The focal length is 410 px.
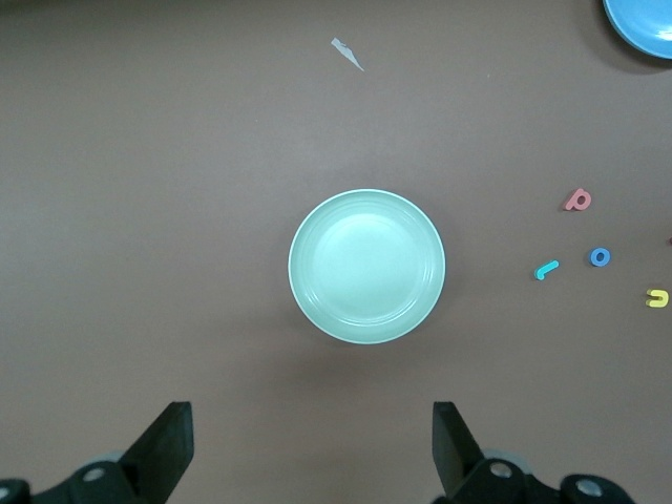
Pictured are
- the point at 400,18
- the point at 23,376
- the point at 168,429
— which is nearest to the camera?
the point at 168,429

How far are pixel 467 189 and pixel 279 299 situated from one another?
0.286m

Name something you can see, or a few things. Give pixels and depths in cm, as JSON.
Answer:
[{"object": "green plate", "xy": [366, 265], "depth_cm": 53.2}]

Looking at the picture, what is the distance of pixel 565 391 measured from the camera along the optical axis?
55.4 cm

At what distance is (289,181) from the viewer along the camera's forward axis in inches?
20.82

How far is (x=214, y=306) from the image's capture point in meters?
0.546

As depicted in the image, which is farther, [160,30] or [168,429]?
[160,30]

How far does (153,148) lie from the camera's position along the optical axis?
1.723ft

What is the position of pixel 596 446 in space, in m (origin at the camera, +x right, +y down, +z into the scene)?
(0.359, 0.265, 0.562)

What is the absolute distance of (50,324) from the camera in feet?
1.805

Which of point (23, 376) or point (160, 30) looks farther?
point (23, 376)

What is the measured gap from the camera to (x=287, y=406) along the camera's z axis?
0.559 m

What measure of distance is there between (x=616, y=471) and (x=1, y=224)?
907 millimetres

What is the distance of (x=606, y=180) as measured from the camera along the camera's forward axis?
0.525 m

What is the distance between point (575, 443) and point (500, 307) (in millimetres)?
225

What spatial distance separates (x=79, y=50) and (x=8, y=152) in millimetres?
162

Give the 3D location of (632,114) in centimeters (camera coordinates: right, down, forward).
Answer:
(37.6, -18.2, 51.7)

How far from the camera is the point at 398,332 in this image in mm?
524
